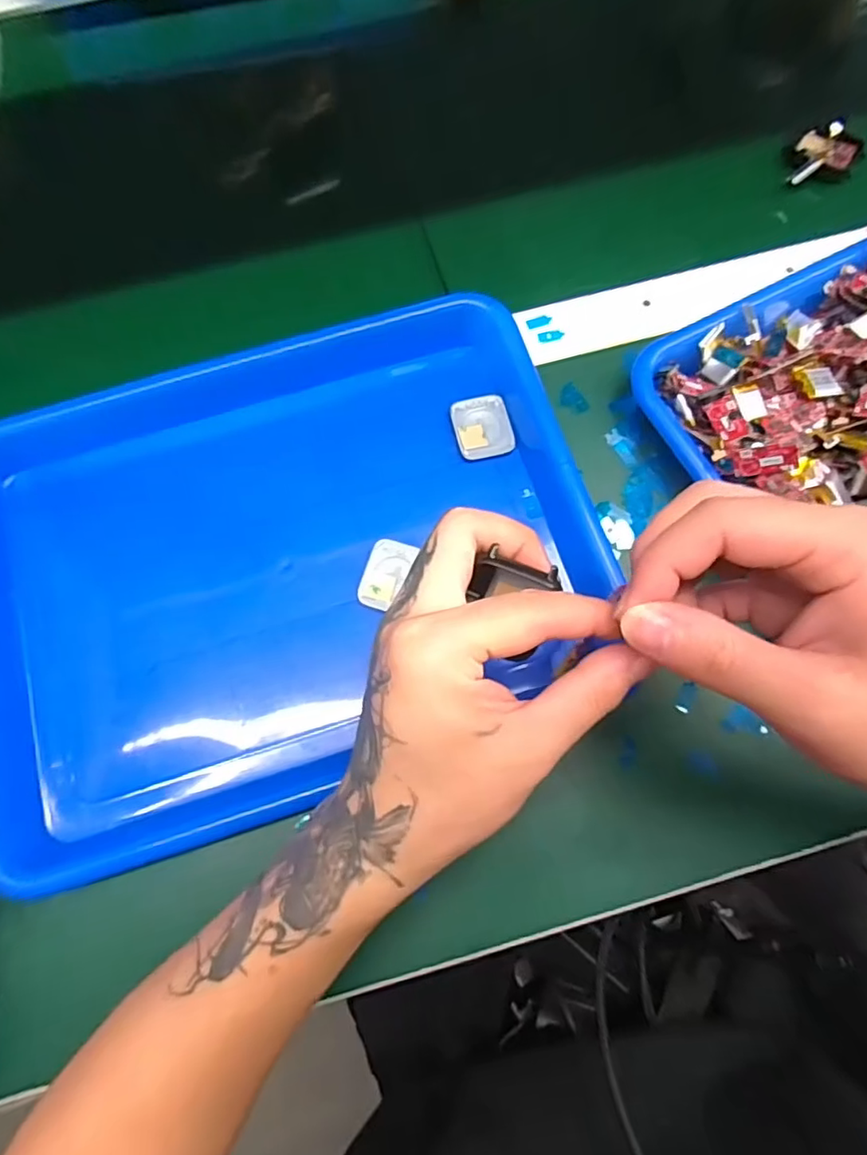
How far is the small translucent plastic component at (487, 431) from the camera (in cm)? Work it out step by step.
Edge pixels: (475, 397), (490, 458)
Physical size ≈ 3.7 cm
Size in the image = √((490 − 475)² + (458 − 397)²) = 63 px
Focal length ≈ 580 px
Distance = focal length × physical size / size in the image = 580 × 3.7 / 63 = 34.1 cm
